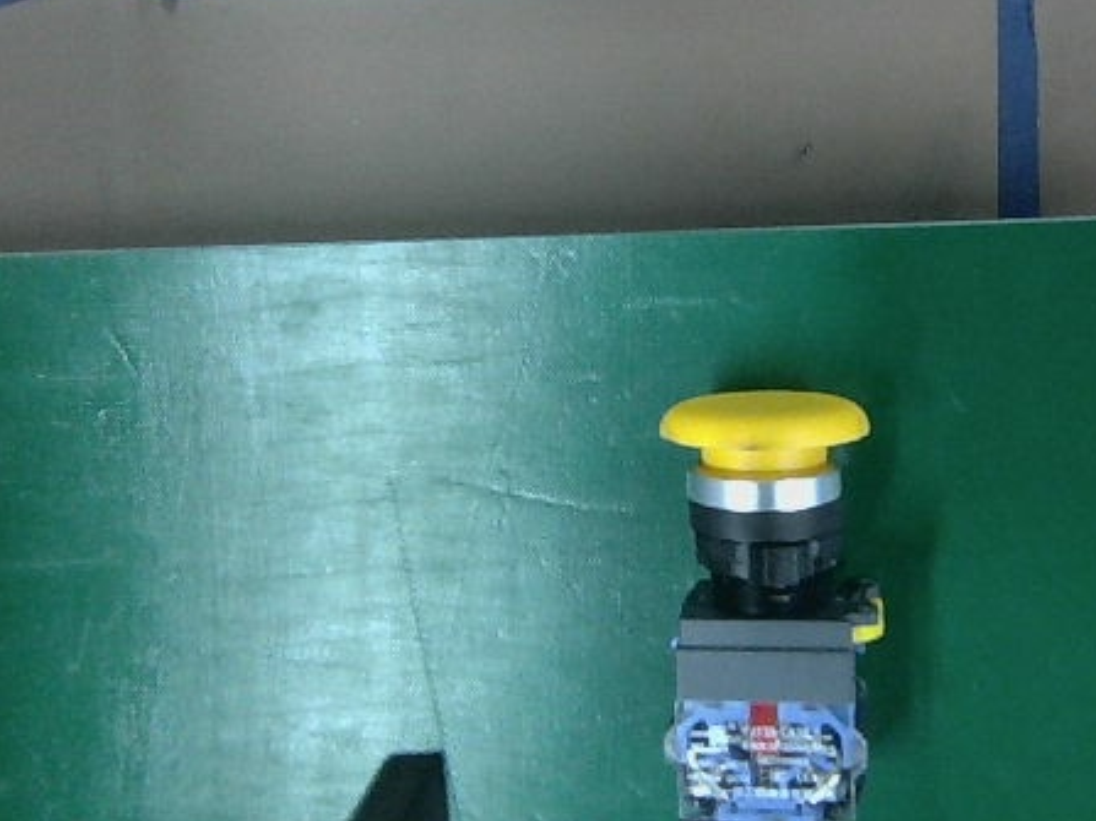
true length of the yellow button at pixel (751, 435) = 40 mm.
